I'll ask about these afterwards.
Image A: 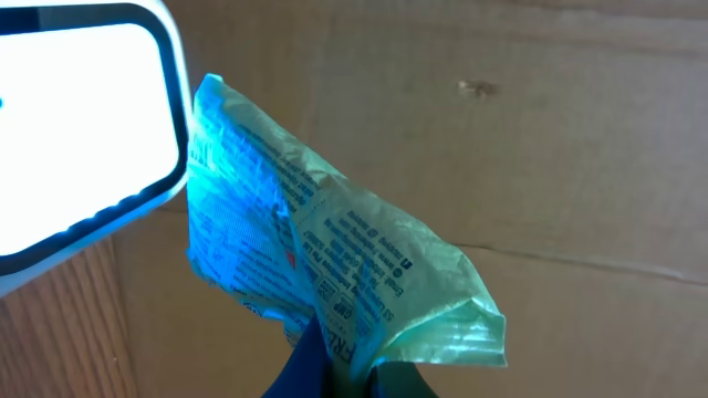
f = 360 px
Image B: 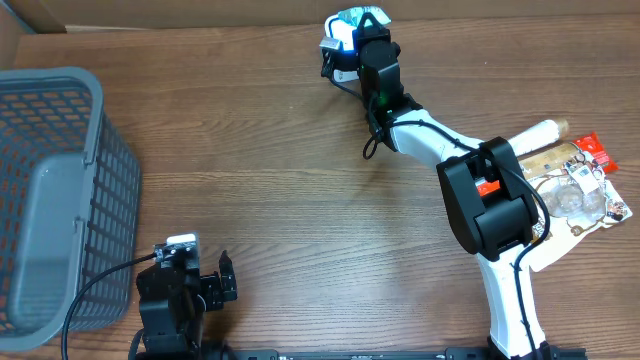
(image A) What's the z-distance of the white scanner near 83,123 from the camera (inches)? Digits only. 4.6
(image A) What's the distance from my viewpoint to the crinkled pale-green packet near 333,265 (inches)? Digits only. 3.3
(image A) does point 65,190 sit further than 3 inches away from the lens yes
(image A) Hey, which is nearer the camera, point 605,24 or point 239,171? point 239,171
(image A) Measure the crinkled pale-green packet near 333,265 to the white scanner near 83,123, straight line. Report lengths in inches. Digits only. 3.9
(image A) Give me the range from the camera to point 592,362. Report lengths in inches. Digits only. 9.9
